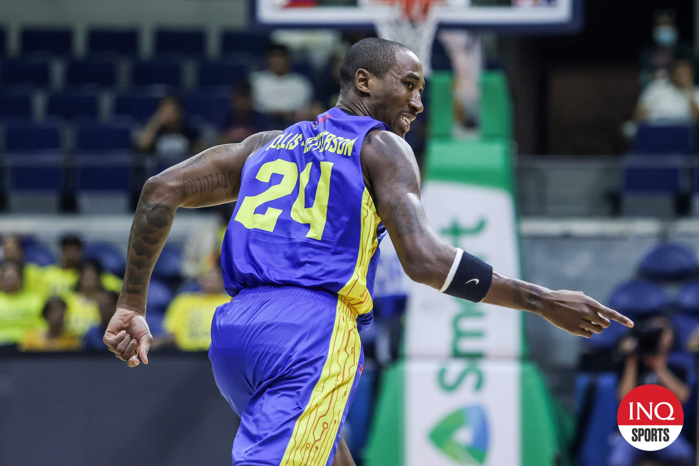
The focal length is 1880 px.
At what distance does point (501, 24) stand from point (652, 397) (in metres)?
7.74

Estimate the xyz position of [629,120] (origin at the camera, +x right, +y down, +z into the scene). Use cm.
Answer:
(439, -177, 2941)

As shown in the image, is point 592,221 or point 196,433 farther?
point 592,221

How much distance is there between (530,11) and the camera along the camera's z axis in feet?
45.7

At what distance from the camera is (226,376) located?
5.54 meters

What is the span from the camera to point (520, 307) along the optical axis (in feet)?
17.1

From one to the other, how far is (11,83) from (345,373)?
19.2 metres

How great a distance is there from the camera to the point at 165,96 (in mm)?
21047

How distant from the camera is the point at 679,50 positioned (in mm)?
21234

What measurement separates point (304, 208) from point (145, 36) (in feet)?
70.5

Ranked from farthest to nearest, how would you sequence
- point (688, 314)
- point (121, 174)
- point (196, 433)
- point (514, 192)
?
point (121, 174)
point (688, 314)
point (514, 192)
point (196, 433)

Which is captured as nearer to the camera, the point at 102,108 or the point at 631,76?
the point at 102,108

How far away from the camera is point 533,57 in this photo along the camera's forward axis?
90.4 ft

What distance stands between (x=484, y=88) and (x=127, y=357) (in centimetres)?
785

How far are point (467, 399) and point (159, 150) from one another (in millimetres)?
7948

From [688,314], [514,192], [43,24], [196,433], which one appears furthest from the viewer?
[43,24]

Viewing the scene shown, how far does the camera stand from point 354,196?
5449 millimetres

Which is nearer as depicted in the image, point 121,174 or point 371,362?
point 371,362

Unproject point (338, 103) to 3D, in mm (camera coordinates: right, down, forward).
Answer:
(-35, -415, 5996)

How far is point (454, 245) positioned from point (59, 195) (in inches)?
320

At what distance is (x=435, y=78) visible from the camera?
44.4 ft

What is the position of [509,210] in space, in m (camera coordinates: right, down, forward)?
(1.10, -0.16, 12.87)

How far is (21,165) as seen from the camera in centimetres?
1981
